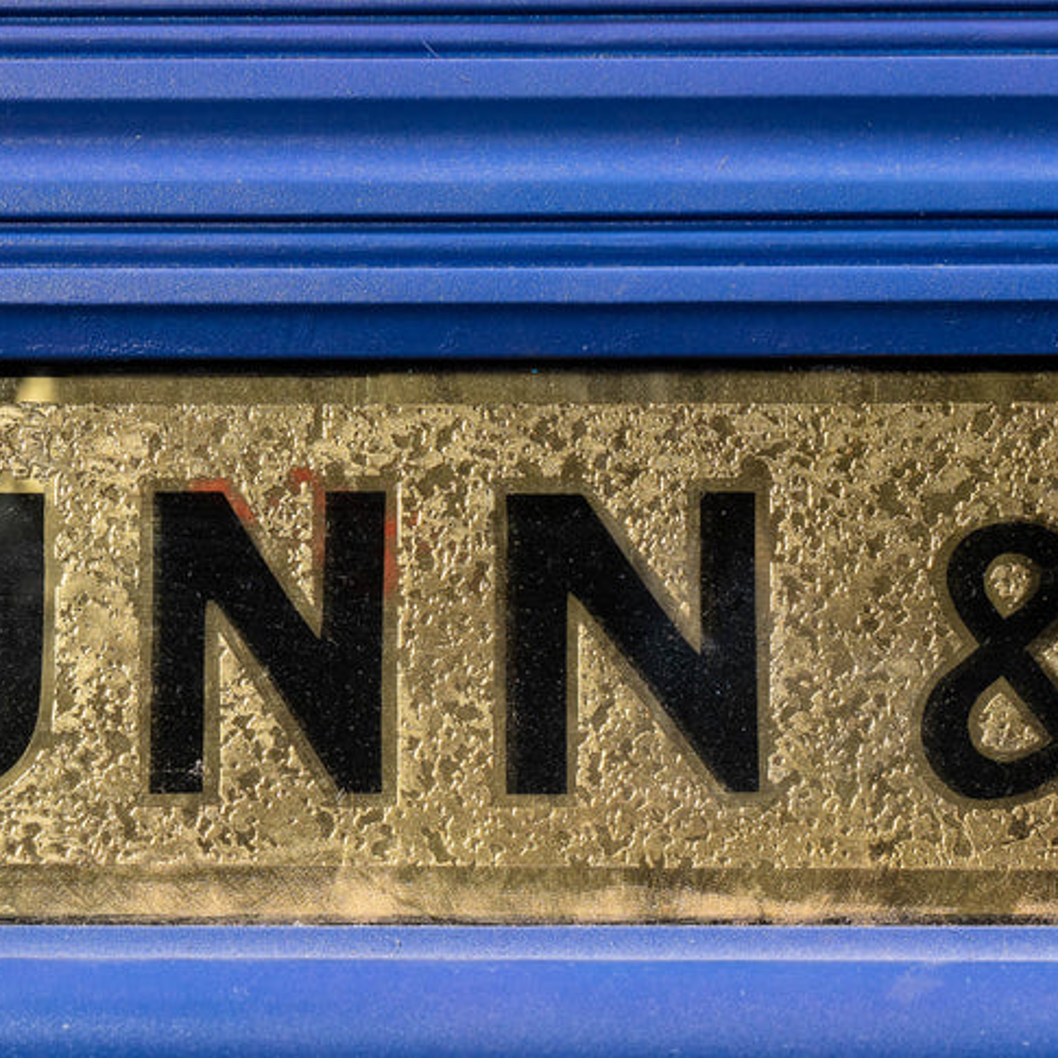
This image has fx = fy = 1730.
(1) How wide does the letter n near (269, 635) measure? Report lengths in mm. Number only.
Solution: 61
